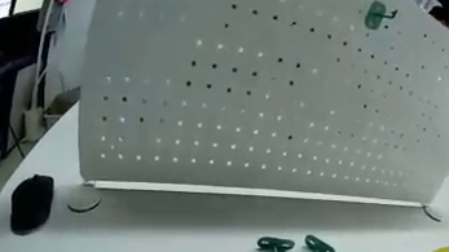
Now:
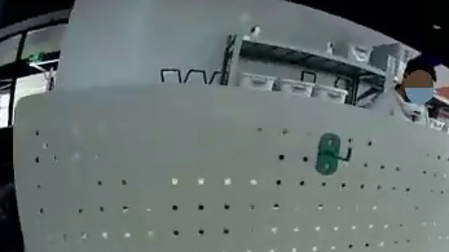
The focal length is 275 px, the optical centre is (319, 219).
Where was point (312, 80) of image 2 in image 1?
hidden
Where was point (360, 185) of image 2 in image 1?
[389, 47]
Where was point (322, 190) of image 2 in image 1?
[364, 40]
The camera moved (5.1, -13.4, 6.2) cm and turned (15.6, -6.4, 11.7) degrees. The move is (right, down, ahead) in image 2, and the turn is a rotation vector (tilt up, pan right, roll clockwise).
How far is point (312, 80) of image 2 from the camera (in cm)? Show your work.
In image 1: hidden, so can't triangulate
Depth by eye: about 281.1 cm
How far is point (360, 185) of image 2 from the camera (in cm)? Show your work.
In image 1: (389, 47)
Lens distortion: too large to triangulate
Depth by eye: about 32.2 cm
